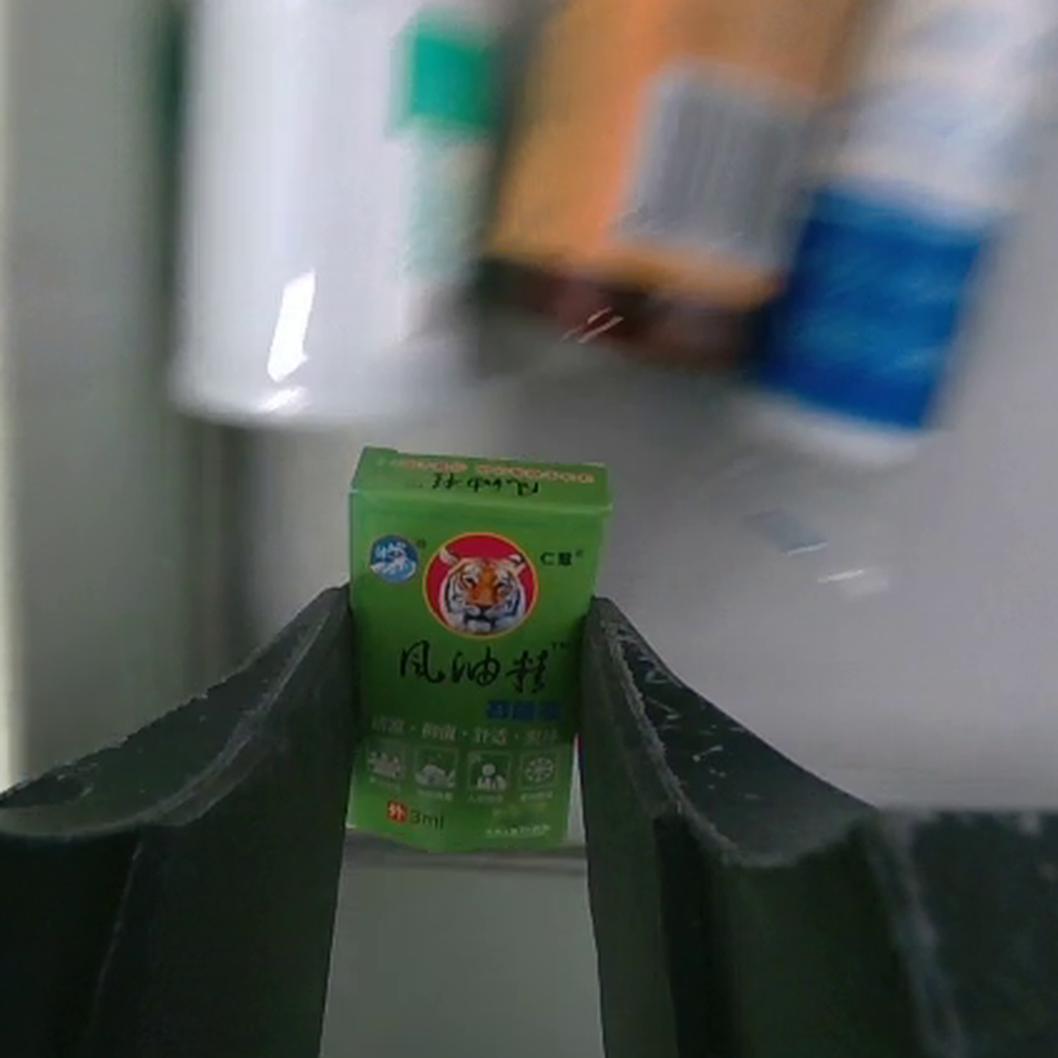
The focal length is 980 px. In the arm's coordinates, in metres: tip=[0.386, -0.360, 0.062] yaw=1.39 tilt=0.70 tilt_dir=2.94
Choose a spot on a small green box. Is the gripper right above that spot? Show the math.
Small green box: pixel (476, 554)
Where the gripper would land: (475, 615)
Gap right in the image ≈ 0.000 m
Gap up in the image ≈ 0.014 m
Image right, in the arm's axes = (cos(yaw), sin(yaw)) = (cos(1.39), sin(1.39)) = (0.180, 0.984)
Image up, in the arm's axes = (-sin(yaw), cos(yaw)) = (-0.984, 0.180)
Move = gap right * image right + gap up * image up = 0.000 * (0.180, 0.984) + 0.014 * (-0.984, 0.180) = (-0.014, 0.003) m
Target = tip + move = (0.386, -0.360) + (-0.014, 0.003) = (0.372, -0.357) m
Length of the move = sqrt((-0.014)^2 + 0.003^2) = 0.014 m
Lined up (within 0.02 m)? 0.014 < 0.02, so yes
